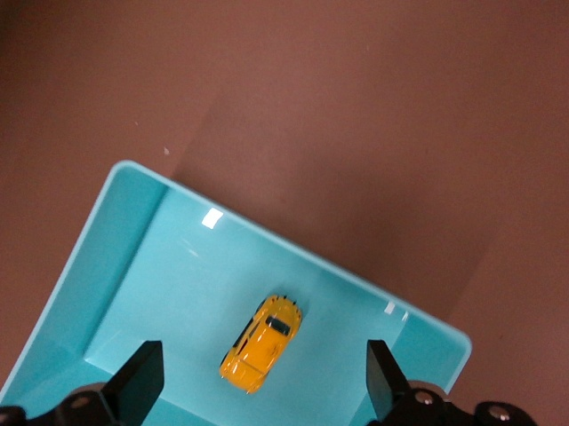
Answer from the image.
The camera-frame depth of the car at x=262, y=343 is 12 inches.
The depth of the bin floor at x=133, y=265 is 14 inches.
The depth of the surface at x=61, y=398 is 12 inches.
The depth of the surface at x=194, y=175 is 14 inches.
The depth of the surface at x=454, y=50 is 13 inches.
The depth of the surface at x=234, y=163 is 14 inches.
